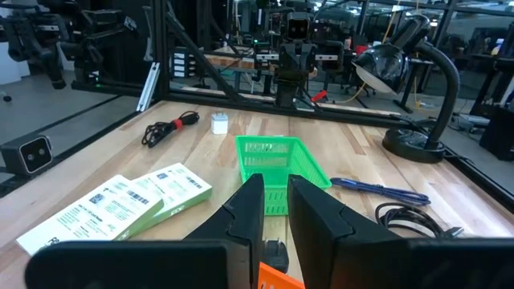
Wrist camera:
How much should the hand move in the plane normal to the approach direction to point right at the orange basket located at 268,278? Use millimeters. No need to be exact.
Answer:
Left: 1 millimetre and down: 113 millimetres.
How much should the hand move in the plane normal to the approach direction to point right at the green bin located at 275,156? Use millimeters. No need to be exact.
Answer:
Move 24 millimetres to the right and 129 millimetres down.
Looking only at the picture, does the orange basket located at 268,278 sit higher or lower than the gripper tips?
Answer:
The orange basket located at 268,278 is lower in the picture.
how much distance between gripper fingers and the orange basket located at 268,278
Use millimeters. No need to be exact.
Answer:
126 millimetres.
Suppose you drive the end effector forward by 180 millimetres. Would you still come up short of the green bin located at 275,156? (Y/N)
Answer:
Y.
